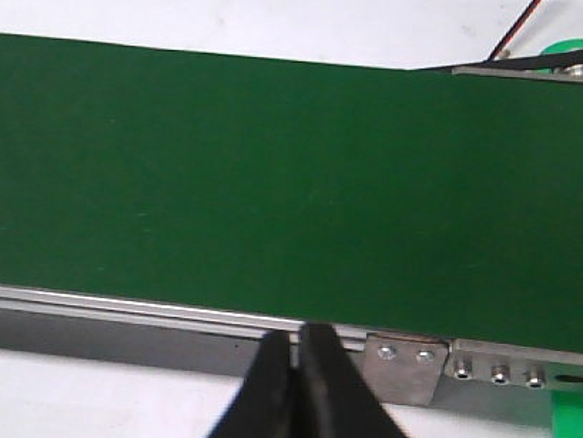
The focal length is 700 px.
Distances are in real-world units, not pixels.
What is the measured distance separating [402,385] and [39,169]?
0.196 metres

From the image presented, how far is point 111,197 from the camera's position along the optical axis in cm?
32.4

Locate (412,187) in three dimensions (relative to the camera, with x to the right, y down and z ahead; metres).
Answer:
(0.057, -0.015, 0.327)

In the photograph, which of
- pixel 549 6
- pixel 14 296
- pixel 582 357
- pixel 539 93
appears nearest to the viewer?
pixel 582 357

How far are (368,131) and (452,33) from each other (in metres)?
0.178

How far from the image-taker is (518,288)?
0.297 meters

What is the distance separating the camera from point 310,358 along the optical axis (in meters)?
0.100

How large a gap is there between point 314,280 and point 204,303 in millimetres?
47

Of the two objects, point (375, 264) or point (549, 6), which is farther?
point (549, 6)

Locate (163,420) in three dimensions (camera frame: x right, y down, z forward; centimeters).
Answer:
(-6.1, 9.5, 33.9)

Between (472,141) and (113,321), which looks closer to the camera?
(113,321)

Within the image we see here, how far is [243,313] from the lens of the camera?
293 millimetres

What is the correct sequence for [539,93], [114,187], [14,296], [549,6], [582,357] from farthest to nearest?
[549,6] > [539,93] > [114,187] > [14,296] > [582,357]

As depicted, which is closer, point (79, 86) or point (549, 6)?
point (79, 86)

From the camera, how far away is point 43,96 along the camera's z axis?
14.12 inches

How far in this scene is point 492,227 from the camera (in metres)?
0.314

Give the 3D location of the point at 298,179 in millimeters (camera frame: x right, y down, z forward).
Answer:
(3, -19, 330)

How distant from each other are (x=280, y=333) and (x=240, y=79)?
27.3cm

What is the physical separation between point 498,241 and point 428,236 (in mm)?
30

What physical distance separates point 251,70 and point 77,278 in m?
0.142

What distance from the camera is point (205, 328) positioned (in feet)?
0.976

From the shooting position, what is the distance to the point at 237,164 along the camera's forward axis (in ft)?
1.099

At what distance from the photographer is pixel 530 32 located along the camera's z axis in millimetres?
484
